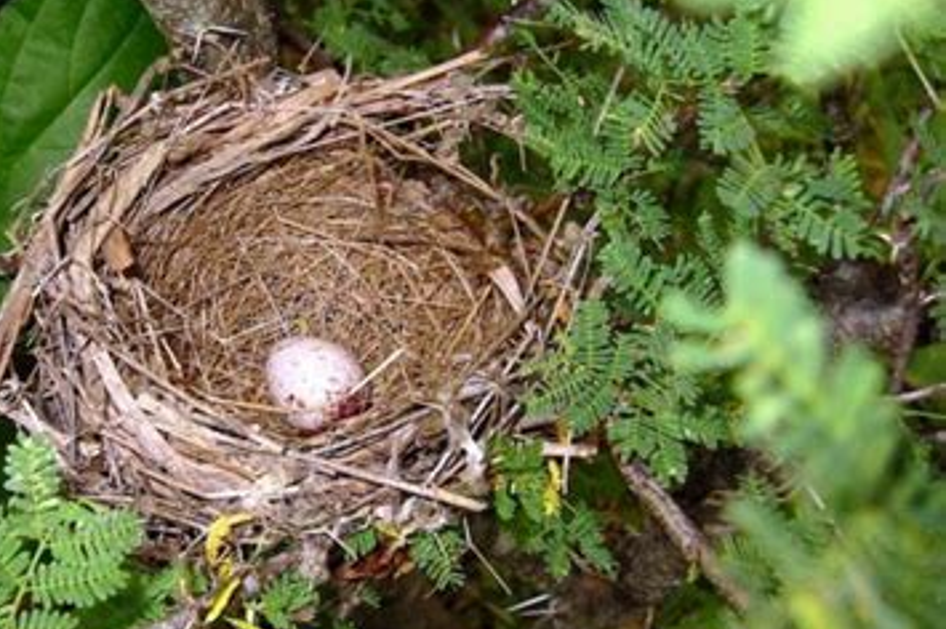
Would you mind estimating how wide the white egg in nest at x=315, y=382 is?

1.9 cm

Looking at this photo, what's the depth of the broad green leaf at x=27, y=97?

40.1 cm

